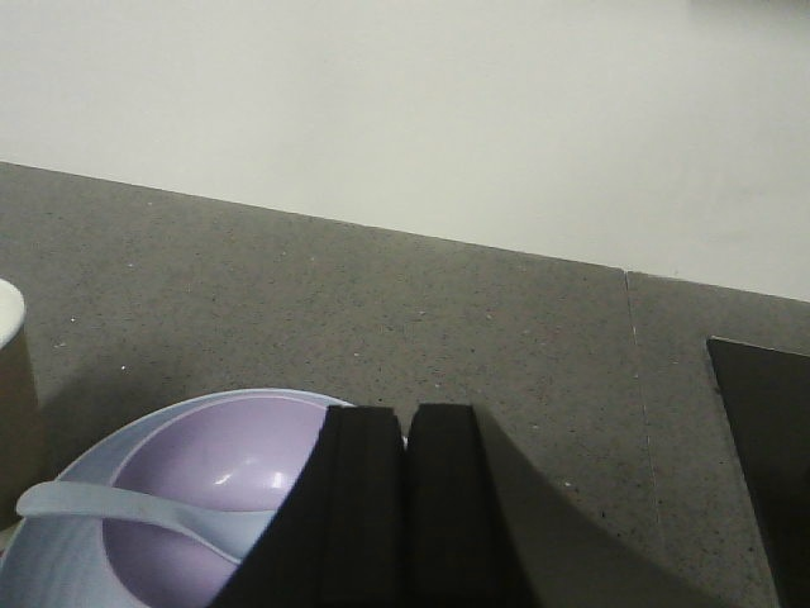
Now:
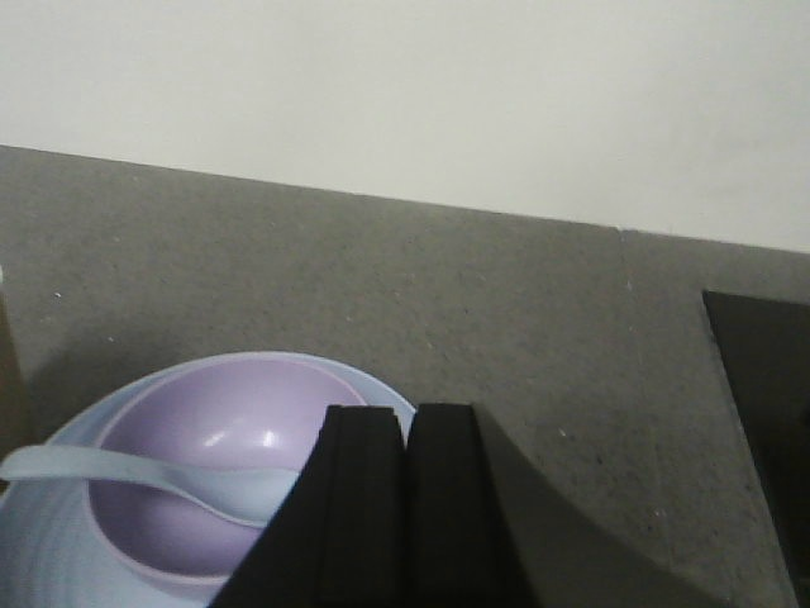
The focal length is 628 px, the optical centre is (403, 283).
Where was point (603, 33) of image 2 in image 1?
[616, 83]
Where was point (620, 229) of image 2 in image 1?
[626, 272]
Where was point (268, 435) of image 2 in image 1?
[277, 475]
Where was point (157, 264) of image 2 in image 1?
[170, 292]
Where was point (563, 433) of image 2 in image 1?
[568, 484]
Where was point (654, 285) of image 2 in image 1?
[660, 332]
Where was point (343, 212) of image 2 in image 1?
[354, 244]
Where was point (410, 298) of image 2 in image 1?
[418, 336]
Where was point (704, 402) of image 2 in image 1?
[707, 455]
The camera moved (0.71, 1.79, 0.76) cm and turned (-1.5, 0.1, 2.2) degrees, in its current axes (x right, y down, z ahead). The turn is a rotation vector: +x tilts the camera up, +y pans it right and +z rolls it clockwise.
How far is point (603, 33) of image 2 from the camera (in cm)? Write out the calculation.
Same point in image 1: (616, 83)
Lens distortion: small
Without the rotation = (616, 83) rotated by (1.5, -0.1, -2.2) degrees = (608, 57)
Parallax in y = 57 - 33 = 24 px
Pixels from centre = 57 - 283 = -226 px
Depth = (focal length · move down - pixels from centre · move ahead) / parallax = (628 · 1.79 - (-226) · 0.76) / 24 = (1124.12 - (-171.76)) / 24 = 1295.88 / 24 = 54.0 cm
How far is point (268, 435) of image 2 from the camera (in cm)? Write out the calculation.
Same point in image 1: (277, 475)
Lens distortion: small
Without the rotation = (277, 475) rotated by (1.5, -0.1, -2.2) degrees = (284, 462)
Parallax in y = 462 - 435 = 27 px
Pixels from centre = 462 - 283 = 179 px
Depth = (focal length · move down - pixels from centre · move ahead) / parallax = (628 · 1.79 - 179 · 0.76) / 27 = (1124.12 - 136.04) / 27 = 988.08 / 27 = 36.6 cm
